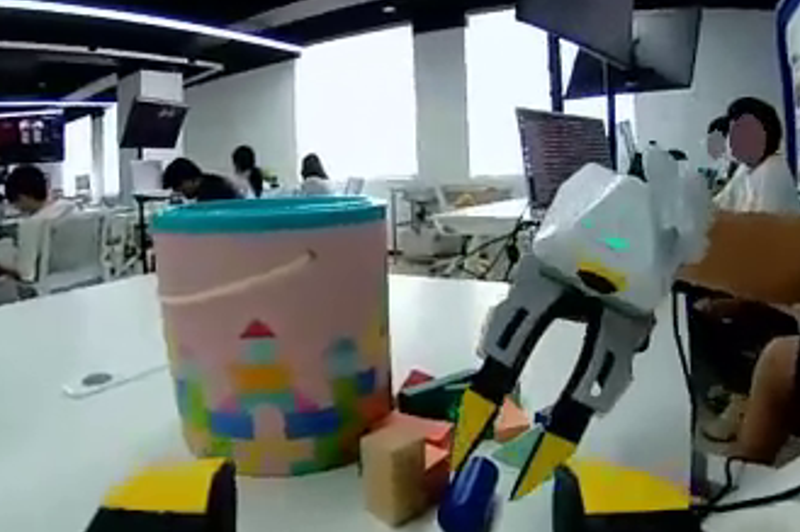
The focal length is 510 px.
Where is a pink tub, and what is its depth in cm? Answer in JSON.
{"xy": [275, 331], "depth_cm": 34.4}
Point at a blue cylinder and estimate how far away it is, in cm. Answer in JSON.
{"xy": [472, 499], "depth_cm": 28.3}
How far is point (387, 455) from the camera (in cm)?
29.2
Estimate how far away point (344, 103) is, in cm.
559.4
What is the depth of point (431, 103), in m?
5.053
